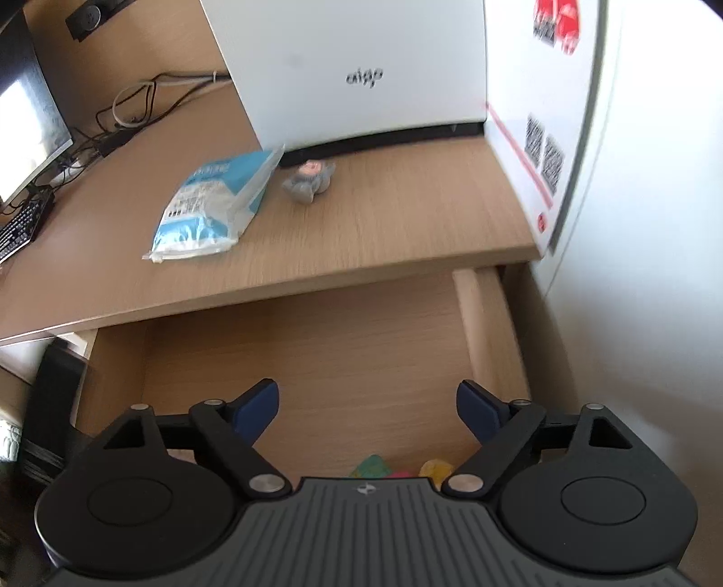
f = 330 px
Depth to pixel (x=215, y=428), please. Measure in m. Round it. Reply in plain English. Relative to the camera, pixel (x=215, y=428) sits at a depth of 0.08 meters.
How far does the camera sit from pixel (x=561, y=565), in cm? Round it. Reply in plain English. The distance from the camera to pixel (x=561, y=565) is 3 centimeters.
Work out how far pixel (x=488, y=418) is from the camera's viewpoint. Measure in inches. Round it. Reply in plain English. From where the picture was taken, pixel (x=488, y=418) is about 4 inches away.
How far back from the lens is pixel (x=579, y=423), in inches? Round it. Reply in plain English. The camera sees pixel (x=579, y=423) at a depth of 3 inches.
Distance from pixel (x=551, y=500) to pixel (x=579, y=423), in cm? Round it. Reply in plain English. Measured point to point, pixel (x=579, y=423) and pixel (x=551, y=500) are 4 centimeters apart.
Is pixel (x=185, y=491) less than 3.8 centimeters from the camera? nope
